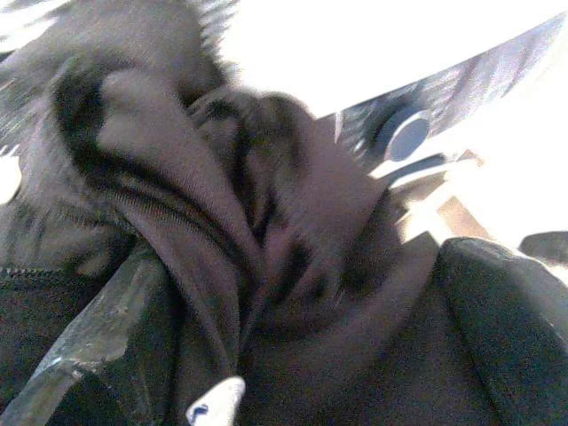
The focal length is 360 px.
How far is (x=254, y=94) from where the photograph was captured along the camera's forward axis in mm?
91

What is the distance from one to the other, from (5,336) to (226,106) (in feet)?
0.24

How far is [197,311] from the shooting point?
0.08m

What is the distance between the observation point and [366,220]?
0.09 m

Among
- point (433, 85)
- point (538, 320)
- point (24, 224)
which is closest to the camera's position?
point (538, 320)

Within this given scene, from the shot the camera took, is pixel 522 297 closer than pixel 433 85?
Yes

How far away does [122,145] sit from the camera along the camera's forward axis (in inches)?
2.92

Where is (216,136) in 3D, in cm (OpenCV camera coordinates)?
(-1.8, -1.8, 8.9)

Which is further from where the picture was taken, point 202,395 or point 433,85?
point 433,85

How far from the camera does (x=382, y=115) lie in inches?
10.96

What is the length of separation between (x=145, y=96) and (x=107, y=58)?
19mm

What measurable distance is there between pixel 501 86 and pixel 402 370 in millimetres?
404

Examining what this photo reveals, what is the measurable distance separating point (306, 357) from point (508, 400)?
0.141 feet

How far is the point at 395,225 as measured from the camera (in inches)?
3.79

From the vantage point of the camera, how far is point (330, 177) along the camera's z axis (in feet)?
0.29

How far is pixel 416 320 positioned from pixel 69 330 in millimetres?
76

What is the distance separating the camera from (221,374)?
0.07 metres

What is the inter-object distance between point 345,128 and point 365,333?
0.20 m

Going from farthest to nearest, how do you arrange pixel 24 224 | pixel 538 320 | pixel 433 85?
pixel 433 85 → pixel 24 224 → pixel 538 320

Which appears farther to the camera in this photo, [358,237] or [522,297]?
[358,237]

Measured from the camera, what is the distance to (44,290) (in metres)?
0.08

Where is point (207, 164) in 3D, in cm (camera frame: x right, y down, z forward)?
(-1.8, -1.0, 7.9)

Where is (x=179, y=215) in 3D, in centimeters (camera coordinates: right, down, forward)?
(-2.3, 0.1, 7.6)
